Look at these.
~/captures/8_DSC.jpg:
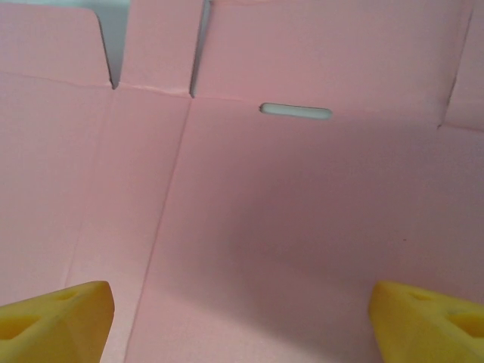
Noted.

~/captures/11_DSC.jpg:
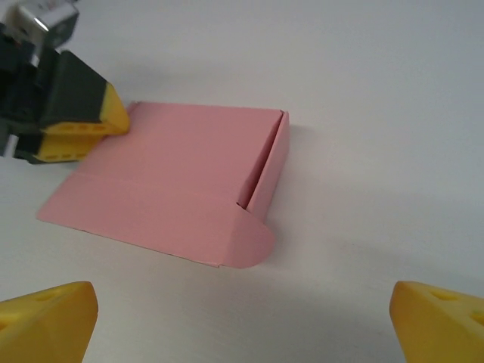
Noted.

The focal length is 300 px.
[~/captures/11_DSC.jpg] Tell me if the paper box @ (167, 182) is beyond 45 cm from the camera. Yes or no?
No.
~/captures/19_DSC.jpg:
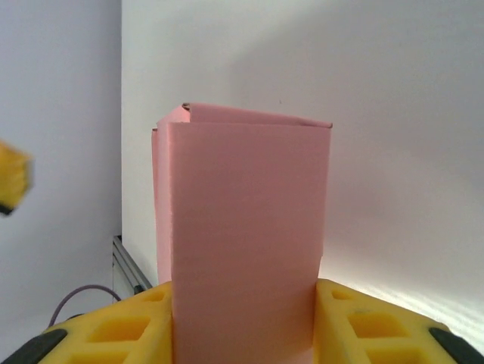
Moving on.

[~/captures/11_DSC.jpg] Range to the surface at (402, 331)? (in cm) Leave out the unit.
8.8
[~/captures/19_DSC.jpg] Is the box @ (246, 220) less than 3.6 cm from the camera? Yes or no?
No.
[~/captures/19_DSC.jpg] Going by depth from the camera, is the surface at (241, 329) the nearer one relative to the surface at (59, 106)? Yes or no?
Yes.
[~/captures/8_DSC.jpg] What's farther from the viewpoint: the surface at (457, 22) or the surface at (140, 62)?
surface at (140, 62)
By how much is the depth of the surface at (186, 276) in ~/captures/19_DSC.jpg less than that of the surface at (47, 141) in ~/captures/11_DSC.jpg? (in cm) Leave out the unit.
16.6
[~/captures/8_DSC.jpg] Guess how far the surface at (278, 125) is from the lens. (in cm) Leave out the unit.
11.8
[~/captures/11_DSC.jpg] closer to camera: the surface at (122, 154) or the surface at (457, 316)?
surface at (457, 316)
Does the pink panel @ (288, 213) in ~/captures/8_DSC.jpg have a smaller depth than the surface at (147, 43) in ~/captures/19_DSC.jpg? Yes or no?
Yes.
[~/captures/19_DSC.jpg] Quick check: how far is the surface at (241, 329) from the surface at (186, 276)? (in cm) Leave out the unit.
2.2
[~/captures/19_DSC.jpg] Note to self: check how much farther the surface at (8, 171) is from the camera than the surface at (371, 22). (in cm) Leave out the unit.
4.3
